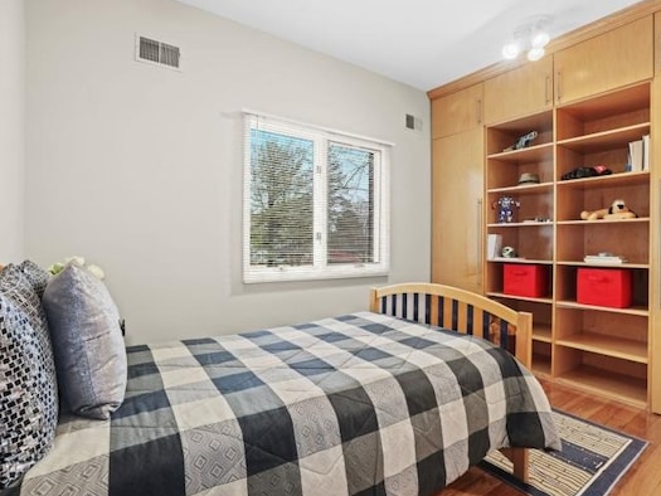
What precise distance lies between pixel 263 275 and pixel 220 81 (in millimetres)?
1392

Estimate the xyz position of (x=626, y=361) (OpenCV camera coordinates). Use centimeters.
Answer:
(236, 91, 302)

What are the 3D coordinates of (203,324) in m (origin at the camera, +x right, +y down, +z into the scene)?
(-0.86, 0.51, 2.39)

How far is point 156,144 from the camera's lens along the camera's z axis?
222cm

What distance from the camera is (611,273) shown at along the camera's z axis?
8.75 feet

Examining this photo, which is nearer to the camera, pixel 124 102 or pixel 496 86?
pixel 124 102

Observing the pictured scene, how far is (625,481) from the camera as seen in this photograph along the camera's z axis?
1.73 m

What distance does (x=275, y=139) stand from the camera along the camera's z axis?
2740mm

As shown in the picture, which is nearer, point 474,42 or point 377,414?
point 377,414

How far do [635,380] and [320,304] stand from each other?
97.4 inches

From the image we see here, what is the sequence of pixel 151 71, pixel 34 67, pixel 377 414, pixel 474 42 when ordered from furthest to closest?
pixel 474 42
pixel 151 71
pixel 34 67
pixel 377 414

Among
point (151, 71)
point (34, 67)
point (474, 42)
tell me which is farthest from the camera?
point (474, 42)

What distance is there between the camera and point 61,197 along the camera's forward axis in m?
1.93

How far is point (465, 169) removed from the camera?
353 cm

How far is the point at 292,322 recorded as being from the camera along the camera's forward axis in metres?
2.82

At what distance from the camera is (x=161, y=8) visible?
223 cm

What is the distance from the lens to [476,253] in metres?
3.45

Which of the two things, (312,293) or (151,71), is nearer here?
(151,71)

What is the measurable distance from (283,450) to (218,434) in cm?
20

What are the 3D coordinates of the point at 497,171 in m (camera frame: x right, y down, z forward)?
(1.56, -0.72, 3.48)

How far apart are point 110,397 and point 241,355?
2.09 ft

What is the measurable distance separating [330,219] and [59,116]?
6.42 feet

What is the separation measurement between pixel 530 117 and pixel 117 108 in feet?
10.3
